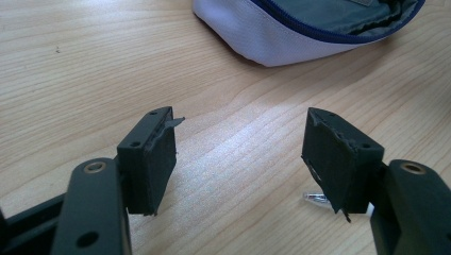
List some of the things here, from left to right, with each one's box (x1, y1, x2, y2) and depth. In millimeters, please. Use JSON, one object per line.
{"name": "lavender zippered pouch", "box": [193, 0, 424, 66], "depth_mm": 150}
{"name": "silver metal pen", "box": [303, 191, 374, 216], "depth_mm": 122}

